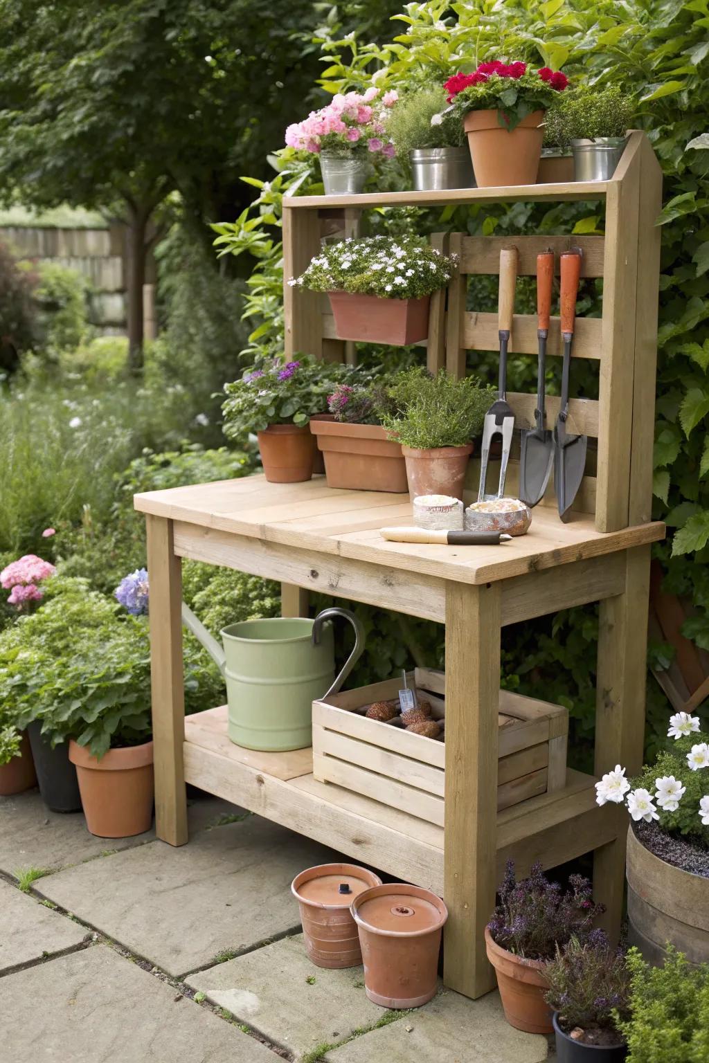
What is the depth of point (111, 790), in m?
3.463
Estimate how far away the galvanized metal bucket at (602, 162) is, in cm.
260.2
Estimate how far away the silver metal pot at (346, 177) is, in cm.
322.5
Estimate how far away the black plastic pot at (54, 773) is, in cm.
361.5
